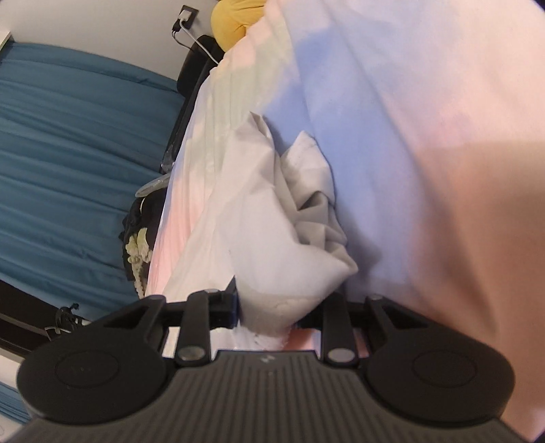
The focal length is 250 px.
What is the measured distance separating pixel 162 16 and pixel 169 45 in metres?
0.256

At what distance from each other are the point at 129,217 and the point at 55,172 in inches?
26.28

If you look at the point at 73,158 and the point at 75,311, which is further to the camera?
the point at 73,158

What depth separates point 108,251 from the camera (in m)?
1.428

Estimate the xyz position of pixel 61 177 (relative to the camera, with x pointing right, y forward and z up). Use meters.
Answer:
(-1.316, 1.233, 0.272)

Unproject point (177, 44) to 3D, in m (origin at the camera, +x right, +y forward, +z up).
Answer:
(-0.505, 1.143, 1.010)

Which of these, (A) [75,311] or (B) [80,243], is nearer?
(A) [75,311]

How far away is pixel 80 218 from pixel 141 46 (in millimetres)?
1154

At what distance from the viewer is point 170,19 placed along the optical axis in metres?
0.938

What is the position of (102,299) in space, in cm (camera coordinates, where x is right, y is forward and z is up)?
(-106.5, 135.4, -51.7)

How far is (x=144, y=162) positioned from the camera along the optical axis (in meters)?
1.522

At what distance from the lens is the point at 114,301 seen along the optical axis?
1396mm

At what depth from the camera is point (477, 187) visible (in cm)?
7.6

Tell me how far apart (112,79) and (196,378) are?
1.962m

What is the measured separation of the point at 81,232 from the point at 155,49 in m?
1.244

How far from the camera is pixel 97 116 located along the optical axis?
4.350 ft

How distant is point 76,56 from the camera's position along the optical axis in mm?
1146

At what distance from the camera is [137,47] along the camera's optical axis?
1.168 m

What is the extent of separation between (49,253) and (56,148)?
0.689 m

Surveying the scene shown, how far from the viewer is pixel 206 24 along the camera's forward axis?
0.978 metres

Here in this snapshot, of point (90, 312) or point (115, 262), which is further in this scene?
point (115, 262)
